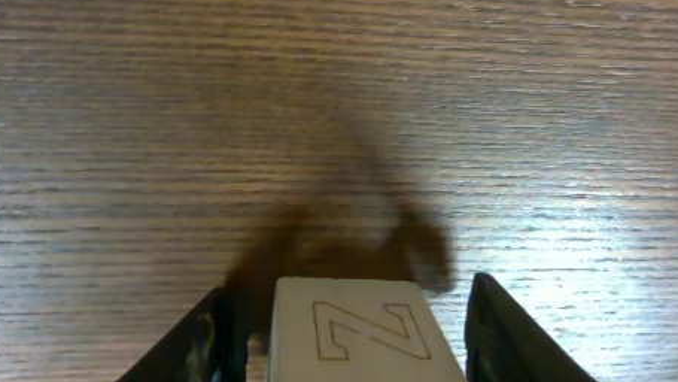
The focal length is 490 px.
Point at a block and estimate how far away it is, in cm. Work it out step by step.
Pixel: (359, 349)
Edges: (271, 342), (446, 342)
Apparent size = 446 - 271 = 175 px
Actual size ≈ 2.9 cm
Depth = focal length * actual size / apparent size = 490 * 2.9 / 175 = 8.1 cm
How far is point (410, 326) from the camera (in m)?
0.08
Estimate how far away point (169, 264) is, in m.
0.09
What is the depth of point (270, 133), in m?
0.09
